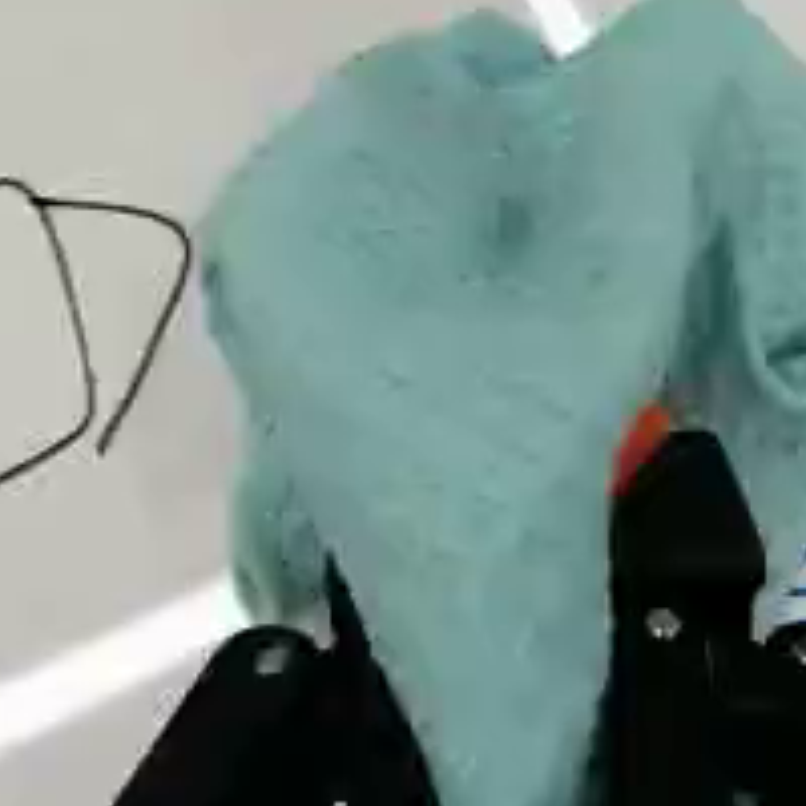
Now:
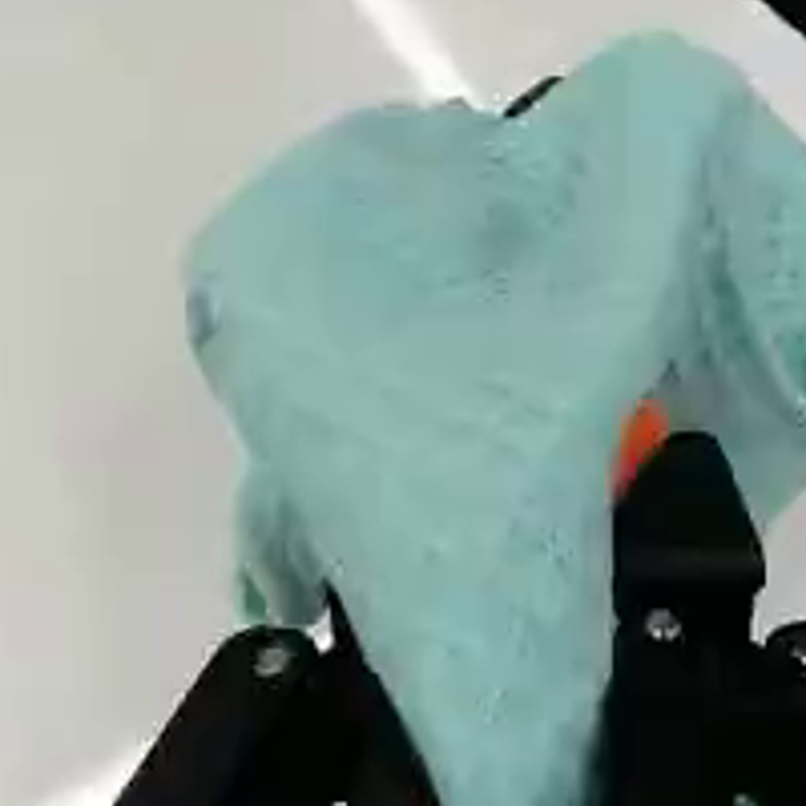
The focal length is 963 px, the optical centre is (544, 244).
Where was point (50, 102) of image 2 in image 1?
out of view
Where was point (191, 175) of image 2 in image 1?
out of view
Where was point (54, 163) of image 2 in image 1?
out of view
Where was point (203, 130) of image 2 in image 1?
out of view
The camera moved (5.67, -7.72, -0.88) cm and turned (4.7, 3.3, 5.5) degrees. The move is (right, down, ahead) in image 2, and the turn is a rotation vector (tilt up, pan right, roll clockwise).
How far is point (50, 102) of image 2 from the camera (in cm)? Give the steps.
Same point in image 1: out of view, so can't triangulate
Depth ~ 34.6 cm
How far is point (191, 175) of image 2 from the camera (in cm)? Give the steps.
Same point in image 1: out of view, so can't triangulate
Depth ~ 32.9 cm
